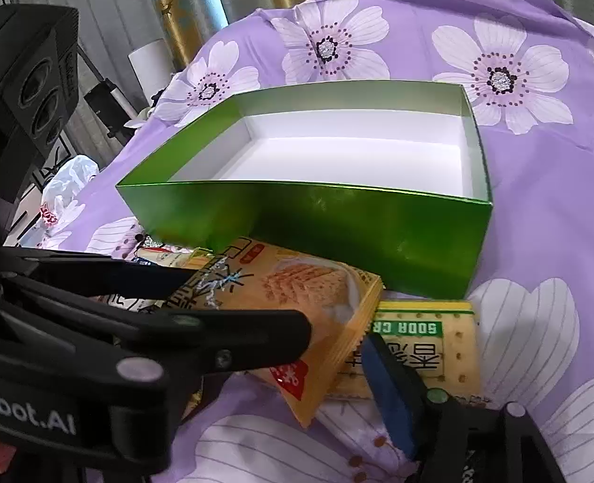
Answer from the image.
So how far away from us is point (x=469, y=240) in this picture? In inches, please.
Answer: 4.4 in or so.
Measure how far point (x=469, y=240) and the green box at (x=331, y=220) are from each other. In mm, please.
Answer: About 66 mm.
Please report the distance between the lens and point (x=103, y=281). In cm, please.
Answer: I'd estimate 11.3 cm.
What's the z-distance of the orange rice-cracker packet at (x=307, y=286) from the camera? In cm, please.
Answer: Its depth is about 12.0 cm.
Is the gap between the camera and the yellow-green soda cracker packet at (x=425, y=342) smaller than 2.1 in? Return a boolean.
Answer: false
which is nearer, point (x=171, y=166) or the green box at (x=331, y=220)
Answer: It's the green box at (x=331, y=220).
